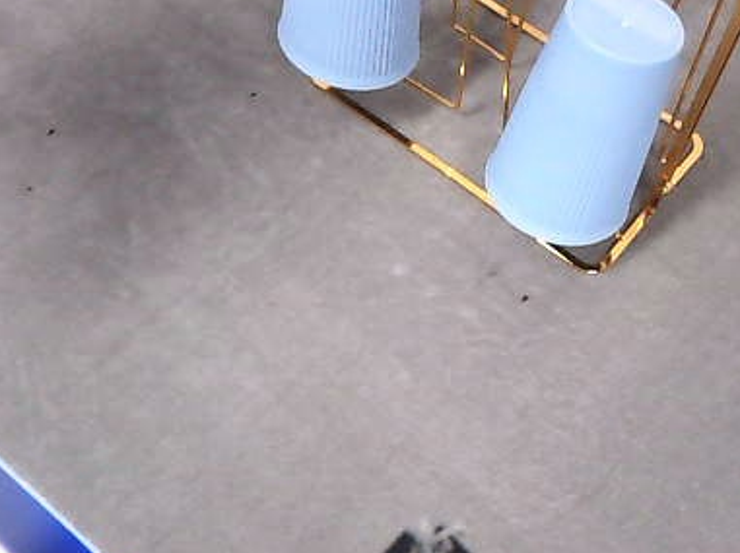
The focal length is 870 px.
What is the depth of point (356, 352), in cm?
47.9
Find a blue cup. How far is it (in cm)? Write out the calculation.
Position in the image: (564, 167)
Edge pixels: (524, 92), (653, 135)
Size in the image = sqrt((653 - 524)^2 + (135 - 92)^2) = 136 px
Actual size: about 6.4 cm
Distance from the camera = focal length * actual size / size in the image = 870 * 6.4 / 136 = 40.9 cm
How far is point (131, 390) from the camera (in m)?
0.46
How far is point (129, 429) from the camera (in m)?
0.45
